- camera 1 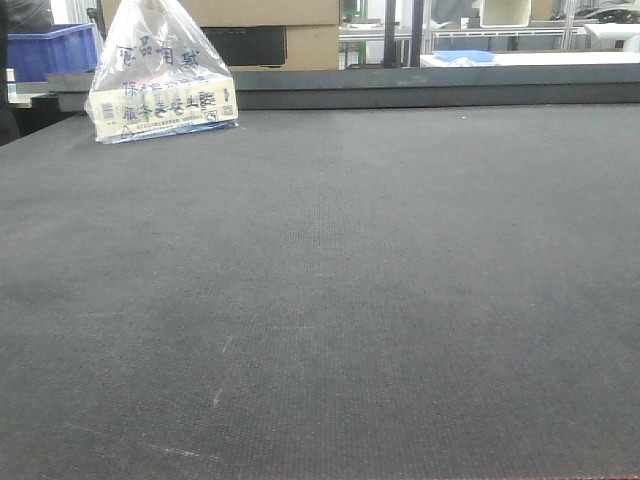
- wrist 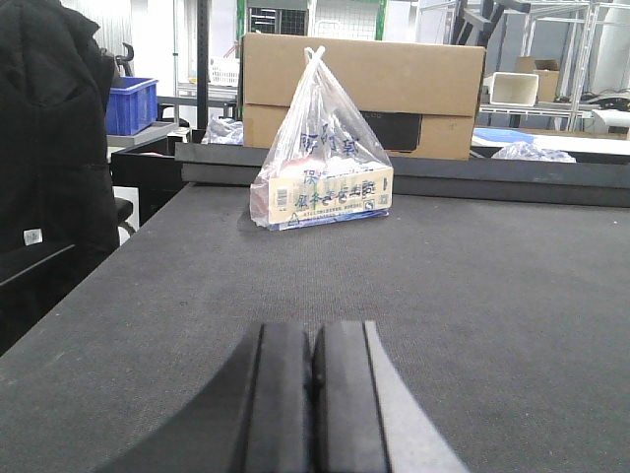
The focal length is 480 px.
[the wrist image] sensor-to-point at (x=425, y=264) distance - 62.3 centimeters
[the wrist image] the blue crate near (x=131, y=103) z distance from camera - 151.5 centimeters
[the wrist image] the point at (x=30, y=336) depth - 42.5 centimeters
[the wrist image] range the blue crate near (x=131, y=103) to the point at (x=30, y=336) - 121.7 centimeters
